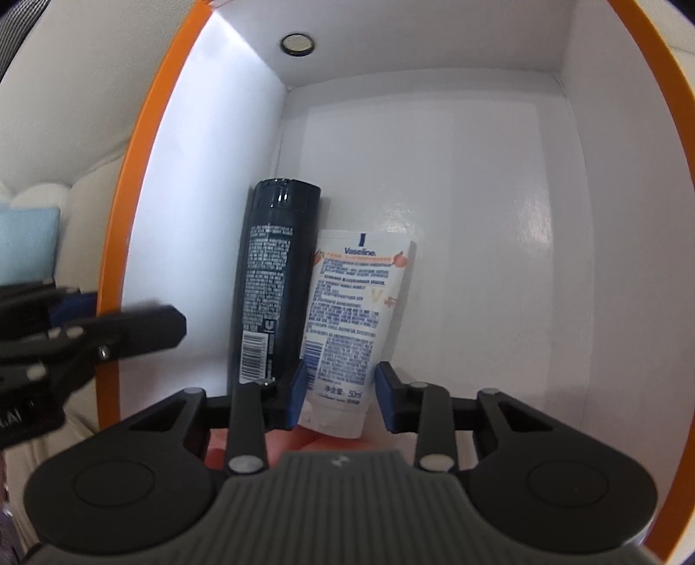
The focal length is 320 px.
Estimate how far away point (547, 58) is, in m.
0.124
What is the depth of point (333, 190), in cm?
17.7
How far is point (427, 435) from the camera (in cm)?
6.9
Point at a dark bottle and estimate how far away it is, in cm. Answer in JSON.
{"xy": [273, 281], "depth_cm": 15.6}
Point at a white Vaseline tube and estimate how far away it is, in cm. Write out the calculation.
Pixel: (351, 322)
Opposite edges: (332, 436), (367, 233)
Apparent span = √((367 − 332)² + (436 − 233)²) = 206 px
Physical span ≈ 9.8 cm
Distance from the camera = focal length × physical span ÷ apparent span = 320 × 9.8 ÷ 206 = 15.2 cm
